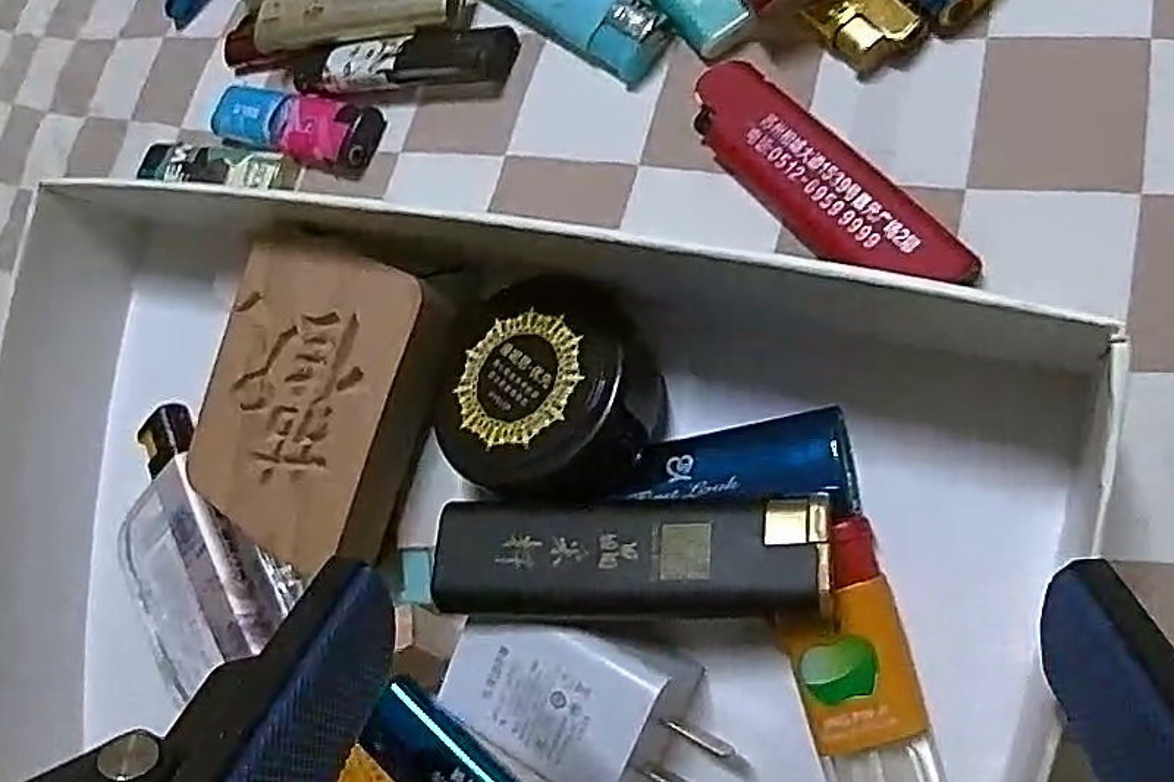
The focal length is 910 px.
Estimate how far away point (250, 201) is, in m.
0.194
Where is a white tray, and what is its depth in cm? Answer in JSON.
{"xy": [978, 404], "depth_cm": 17.4}
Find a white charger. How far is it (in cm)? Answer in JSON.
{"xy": [578, 709], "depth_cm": 16.5}
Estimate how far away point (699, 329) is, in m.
0.192
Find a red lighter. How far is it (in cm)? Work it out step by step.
Position in the image: (831, 198)
Endpoints: (791, 234), (857, 155)
Apparent size = sqrt((857 - 791)^2 + (234 - 155)^2) = 103 px
Actual size: about 2.2 cm
Depth = focal length * actual size / apparent size = 910 * 2.2 / 103 = 19.4 cm
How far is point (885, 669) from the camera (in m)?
0.162
